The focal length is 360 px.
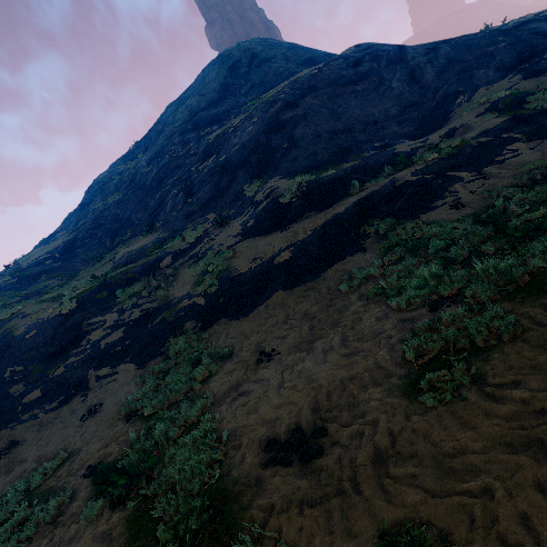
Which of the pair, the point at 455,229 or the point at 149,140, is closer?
the point at 455,229

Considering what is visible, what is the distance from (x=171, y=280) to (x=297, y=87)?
617 inches

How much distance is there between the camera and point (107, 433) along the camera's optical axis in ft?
26.8

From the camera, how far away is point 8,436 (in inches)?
421

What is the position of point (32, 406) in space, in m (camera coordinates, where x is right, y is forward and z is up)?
(-7.73, 11.52, -4.24)

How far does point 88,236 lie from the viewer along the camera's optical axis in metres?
27.1

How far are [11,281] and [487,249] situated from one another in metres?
28.2

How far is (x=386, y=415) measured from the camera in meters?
4.01

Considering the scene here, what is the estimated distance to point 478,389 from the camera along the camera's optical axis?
12.1ft

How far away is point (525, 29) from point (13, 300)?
34.2 m

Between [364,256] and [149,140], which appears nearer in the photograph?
[364,256]

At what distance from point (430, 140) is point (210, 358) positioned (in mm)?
13306

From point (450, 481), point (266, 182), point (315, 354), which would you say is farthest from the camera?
point (266, 182)

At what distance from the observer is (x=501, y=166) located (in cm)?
1120

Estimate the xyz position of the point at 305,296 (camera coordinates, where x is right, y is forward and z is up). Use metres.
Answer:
(0.87, 9.86, -0.61)

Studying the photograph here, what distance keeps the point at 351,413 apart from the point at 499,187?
29.6 feet

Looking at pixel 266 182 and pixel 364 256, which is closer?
pixel 364 256

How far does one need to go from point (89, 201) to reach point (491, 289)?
3816 centimetres

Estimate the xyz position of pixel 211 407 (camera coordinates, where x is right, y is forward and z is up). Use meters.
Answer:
(-1.14, 6.63, -2.46)

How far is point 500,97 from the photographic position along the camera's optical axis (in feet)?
49.6

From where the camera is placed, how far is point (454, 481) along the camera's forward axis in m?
2.90

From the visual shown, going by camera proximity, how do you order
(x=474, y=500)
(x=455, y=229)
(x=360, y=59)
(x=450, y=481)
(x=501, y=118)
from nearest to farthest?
1. (x=474, y=500)
2. (x=450, y=481)
3. (x=455, y=229)
4. (x=501, y=118)
5. (x=360, y=59)

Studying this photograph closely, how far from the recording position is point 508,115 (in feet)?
45.2
